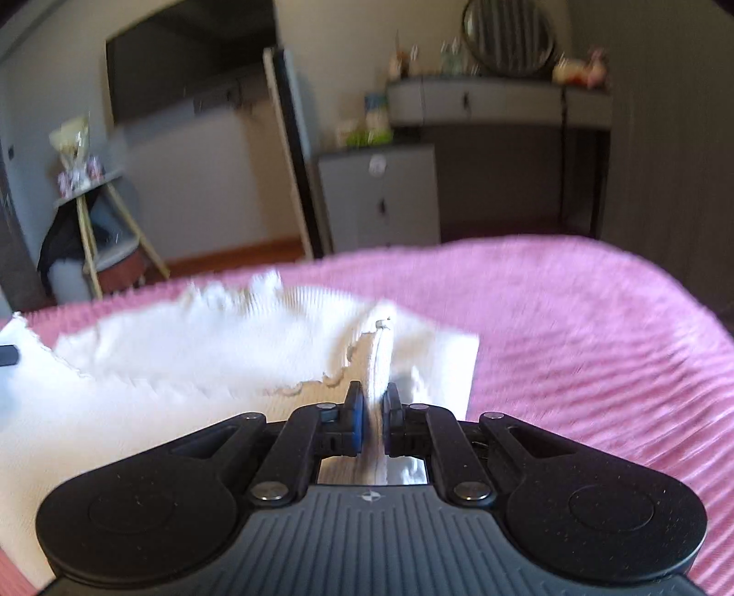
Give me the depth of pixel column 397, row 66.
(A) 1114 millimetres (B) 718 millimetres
A
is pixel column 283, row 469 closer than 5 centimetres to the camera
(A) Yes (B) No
B
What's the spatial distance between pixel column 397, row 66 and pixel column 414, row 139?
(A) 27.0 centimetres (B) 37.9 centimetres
B
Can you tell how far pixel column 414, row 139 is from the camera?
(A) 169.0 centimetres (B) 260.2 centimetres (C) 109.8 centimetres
C
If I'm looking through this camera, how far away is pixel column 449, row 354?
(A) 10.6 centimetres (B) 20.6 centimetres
B
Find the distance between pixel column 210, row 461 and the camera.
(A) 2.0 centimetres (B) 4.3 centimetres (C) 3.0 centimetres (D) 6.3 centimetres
D
